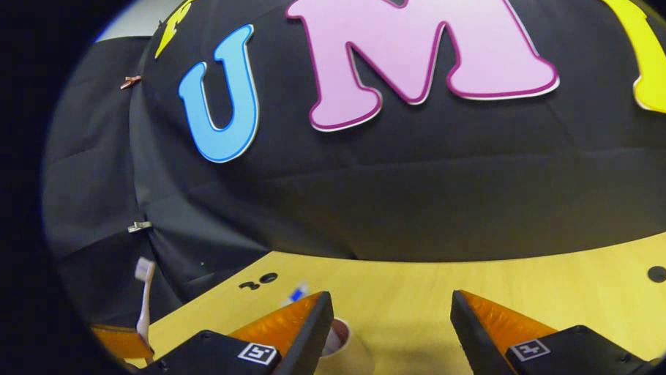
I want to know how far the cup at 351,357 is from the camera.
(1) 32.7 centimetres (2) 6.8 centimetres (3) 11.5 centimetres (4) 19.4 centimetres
(4) 19.4 centimetres
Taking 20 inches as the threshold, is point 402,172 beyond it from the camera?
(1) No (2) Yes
(1) No
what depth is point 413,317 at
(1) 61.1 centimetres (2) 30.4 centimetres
(2) 30.4 centimetres
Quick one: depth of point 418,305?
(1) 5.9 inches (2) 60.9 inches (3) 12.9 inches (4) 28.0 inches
(3) 12.9 inches
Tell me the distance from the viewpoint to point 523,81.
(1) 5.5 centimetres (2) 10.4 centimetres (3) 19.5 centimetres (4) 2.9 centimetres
(3) 19.5 centimetres
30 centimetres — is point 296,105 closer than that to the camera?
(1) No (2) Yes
(1) No
